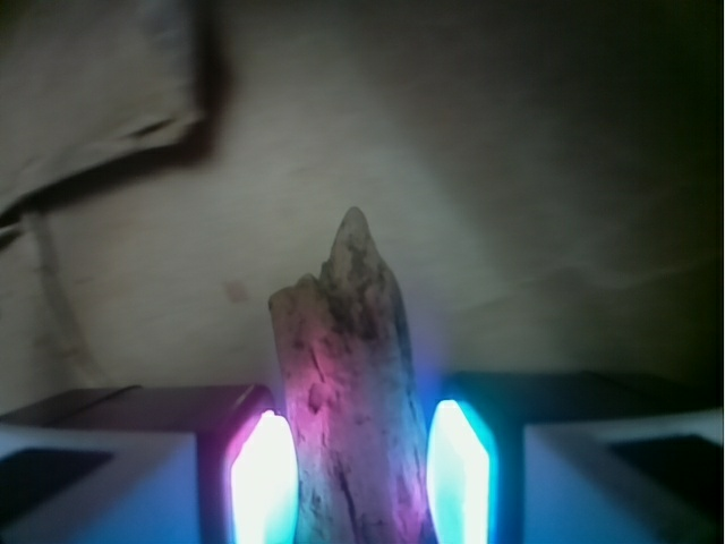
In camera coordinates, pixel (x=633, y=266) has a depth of 2.4 inches.
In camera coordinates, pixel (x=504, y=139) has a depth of 2.4 inches.
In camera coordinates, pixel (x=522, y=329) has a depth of 2.4 inches.
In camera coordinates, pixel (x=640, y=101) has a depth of 2.4 inches.
